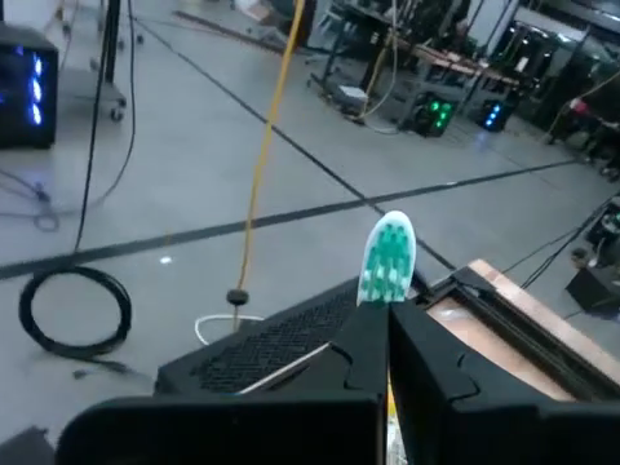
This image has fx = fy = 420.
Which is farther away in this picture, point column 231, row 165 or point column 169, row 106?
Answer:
I think point column 169, row 106.
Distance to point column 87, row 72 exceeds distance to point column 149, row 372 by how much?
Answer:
Roughly 144 cm.
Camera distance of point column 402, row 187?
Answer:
Around 298 cm.
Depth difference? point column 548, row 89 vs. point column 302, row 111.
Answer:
89 cm farther.
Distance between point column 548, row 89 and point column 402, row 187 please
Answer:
About 287 cm apart.
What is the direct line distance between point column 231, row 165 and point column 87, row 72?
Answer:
The distance is about 112 cm.
